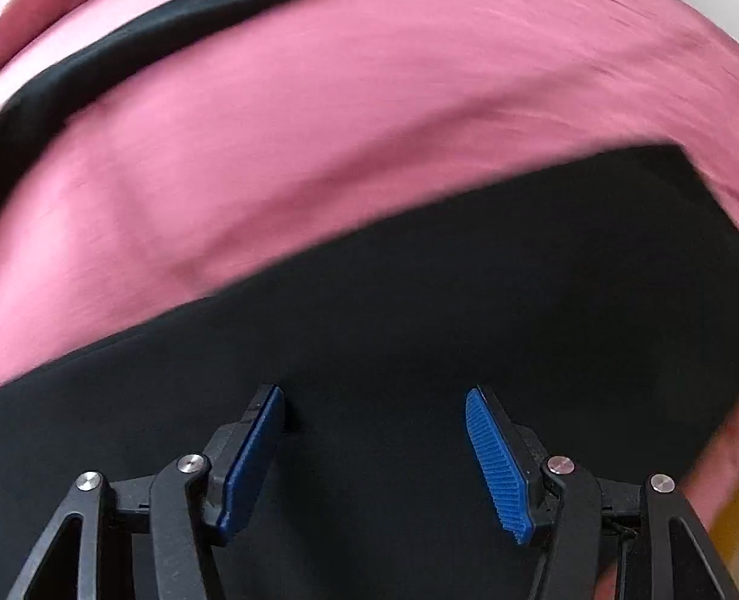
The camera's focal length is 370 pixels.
Of the two, pixel 490,598 and the narrower black strip at 185,23, the one nearest the camera is pixel 490,598.
For pixel 278,166 versus pixel 275,557, the deeper object is pixel 278,166.
The distance between the camera and the pink sheet at 408,114 comes out to 17.3 cm.
Measured from the camera, pixel 498,448 is 8.5 cm away.
